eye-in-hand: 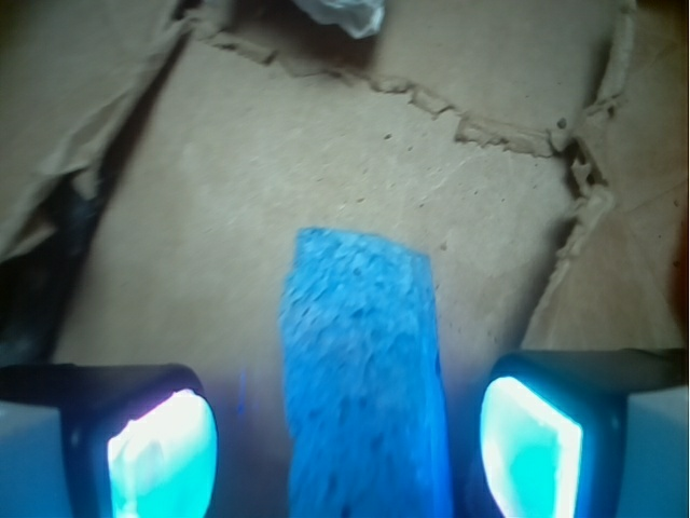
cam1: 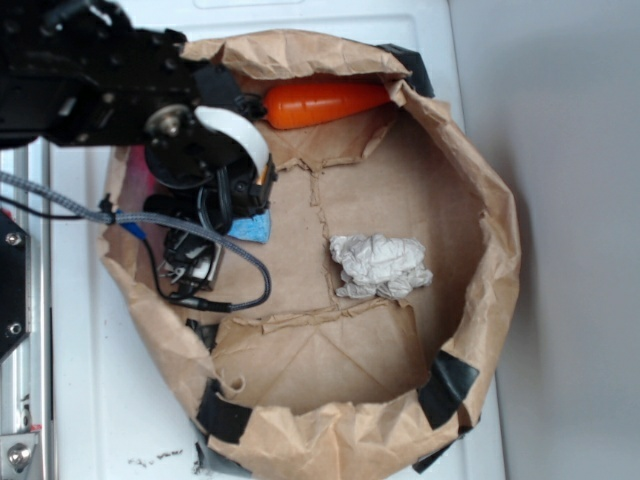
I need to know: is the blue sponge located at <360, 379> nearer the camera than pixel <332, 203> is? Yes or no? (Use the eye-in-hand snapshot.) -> Yes
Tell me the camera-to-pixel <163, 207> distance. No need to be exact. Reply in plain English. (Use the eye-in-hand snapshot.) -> Looks like 0.09 m.
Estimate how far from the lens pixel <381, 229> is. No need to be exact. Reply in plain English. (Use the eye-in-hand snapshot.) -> Its depth is about 0.08 m.
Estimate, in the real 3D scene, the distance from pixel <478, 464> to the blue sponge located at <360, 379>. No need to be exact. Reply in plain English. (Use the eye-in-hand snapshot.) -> Roughly 0.04 m in a straight line.
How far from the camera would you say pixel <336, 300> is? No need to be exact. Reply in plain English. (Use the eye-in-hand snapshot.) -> That's 0.06 m.
